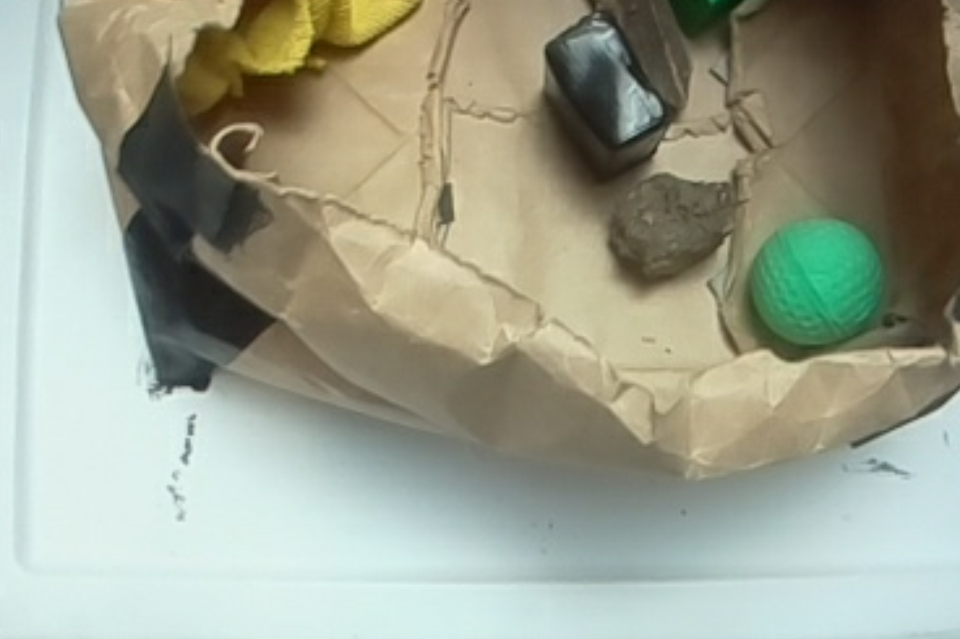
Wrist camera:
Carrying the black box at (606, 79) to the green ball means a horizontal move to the right in the frame.
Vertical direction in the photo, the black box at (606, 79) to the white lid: down.
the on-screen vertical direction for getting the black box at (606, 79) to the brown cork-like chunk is down
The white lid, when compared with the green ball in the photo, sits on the left.
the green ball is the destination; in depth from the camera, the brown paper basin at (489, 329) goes farther
